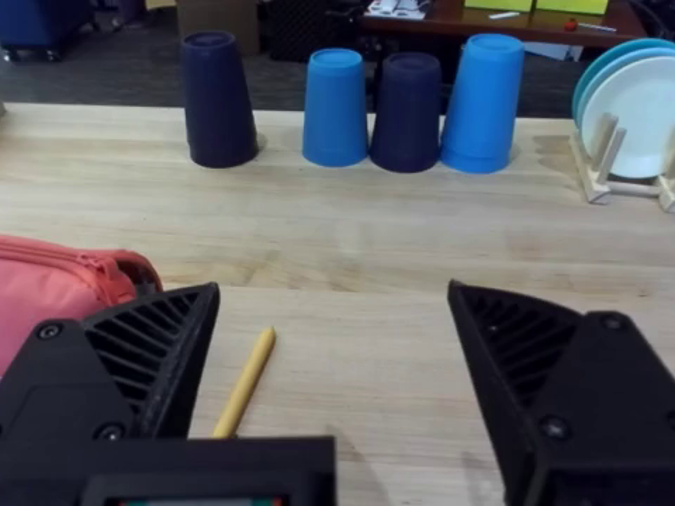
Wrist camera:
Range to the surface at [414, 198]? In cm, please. Around 50.0cm.
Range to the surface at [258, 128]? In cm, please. Around 60.5cm.
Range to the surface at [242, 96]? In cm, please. Around 51.5cm.
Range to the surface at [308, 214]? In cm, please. Around 48.0cm.
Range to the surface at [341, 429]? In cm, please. Around 31.3cm.
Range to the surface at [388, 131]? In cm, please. Around 51.7cm.
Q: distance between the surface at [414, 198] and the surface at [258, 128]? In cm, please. It's about 22.0cm.
